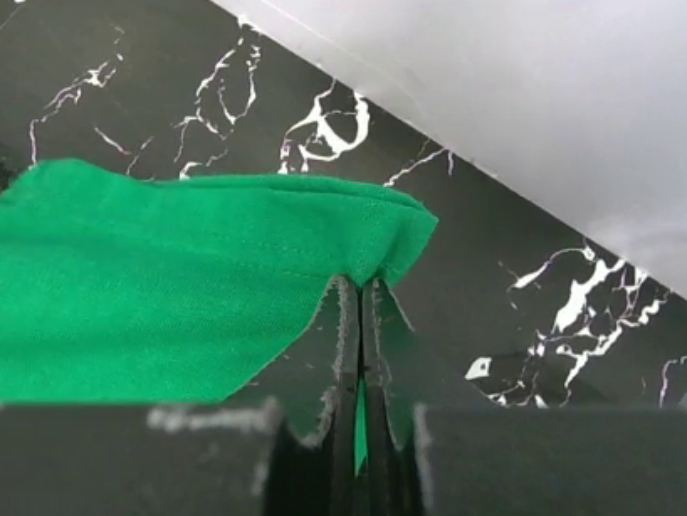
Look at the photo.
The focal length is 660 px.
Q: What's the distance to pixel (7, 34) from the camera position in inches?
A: Approximately 9.9 inches.
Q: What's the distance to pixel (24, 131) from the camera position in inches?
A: Approximately 9.8 inches.
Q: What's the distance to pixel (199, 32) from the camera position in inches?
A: Approximately 10.5 inches.
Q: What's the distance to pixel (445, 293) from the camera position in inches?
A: Approximately 10.7 inches.
